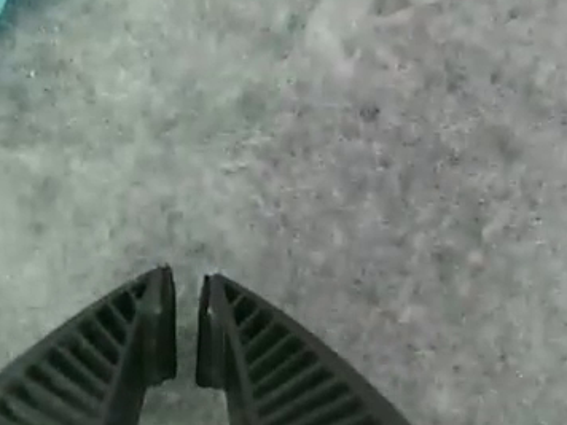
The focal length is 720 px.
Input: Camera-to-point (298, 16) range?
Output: 151 mm
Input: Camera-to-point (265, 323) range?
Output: 119 mm
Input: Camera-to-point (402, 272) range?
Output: 149 mm
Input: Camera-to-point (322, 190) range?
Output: 148 mm
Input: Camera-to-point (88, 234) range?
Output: 138 mm
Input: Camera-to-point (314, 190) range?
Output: 148 mm
